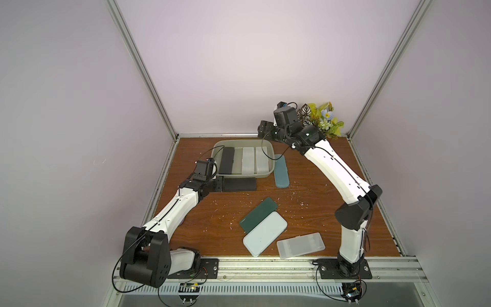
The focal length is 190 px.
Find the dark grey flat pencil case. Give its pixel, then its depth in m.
(247, 183), 0.990 m
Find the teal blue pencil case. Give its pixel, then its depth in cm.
(281, 171), 104.4 cm
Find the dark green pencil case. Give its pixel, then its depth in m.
(264, 210), 0.898 m
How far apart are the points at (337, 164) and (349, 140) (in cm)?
87.3
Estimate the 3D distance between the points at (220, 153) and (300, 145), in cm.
69.4
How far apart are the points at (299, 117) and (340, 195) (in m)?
0.55
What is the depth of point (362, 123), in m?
1.14
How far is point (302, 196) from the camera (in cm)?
95.7
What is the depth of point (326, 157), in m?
0.51
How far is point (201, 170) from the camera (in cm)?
67.7
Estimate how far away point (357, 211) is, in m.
0.46
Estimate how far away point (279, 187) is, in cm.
98.5
